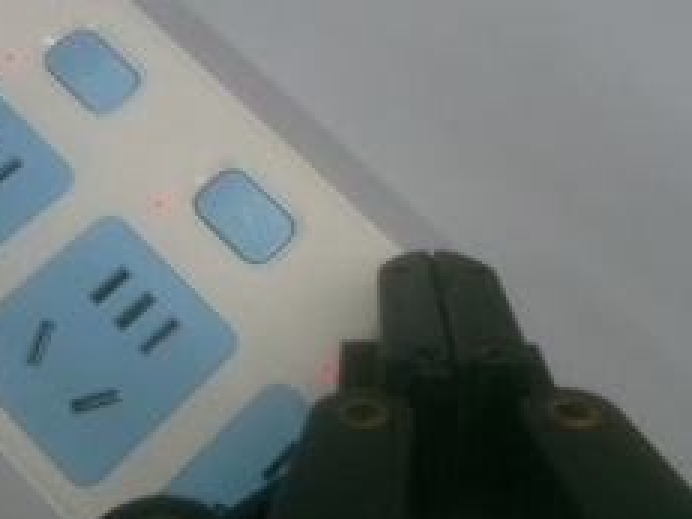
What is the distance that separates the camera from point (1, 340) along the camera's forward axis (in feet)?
0.362

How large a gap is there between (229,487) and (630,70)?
5.48 inches

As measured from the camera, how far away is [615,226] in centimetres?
15.2

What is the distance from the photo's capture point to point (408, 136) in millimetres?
157

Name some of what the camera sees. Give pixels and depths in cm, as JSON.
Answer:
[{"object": "power strip", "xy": [37, 280], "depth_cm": 11.4}]

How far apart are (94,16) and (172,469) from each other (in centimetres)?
8.8

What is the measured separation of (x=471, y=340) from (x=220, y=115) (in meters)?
0.069

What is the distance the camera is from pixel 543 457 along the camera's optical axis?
0.065 meters

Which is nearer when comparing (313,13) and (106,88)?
(106,88)

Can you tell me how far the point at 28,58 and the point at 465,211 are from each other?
0.315 feet

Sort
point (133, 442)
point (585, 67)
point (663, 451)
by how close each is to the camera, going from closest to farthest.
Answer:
point (133, 442), point (663, 451), point (585, 67)

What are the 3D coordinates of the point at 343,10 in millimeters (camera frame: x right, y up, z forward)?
(-1, 64, 167)

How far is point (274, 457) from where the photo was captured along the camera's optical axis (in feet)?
0.348

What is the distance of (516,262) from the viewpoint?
0.149 m

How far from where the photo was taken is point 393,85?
161mm

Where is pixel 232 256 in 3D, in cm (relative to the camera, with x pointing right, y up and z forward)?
(-2.0, 0.1, 11.6)

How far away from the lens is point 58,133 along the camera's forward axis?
12.2 cm

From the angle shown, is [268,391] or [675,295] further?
[675,295]
